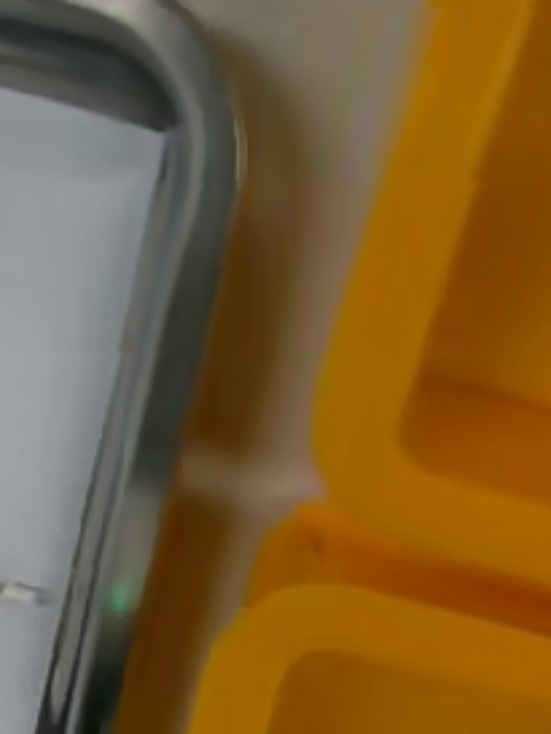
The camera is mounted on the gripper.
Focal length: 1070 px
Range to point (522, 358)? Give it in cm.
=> 25.8 cm.
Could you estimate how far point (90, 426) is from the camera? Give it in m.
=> 0.268 m.
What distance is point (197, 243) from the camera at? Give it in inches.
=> 9.0 in.
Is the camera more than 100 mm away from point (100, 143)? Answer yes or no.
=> Yes.
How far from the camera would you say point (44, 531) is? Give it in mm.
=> 276 mm.
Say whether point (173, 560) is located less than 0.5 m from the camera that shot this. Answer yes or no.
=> Yes.
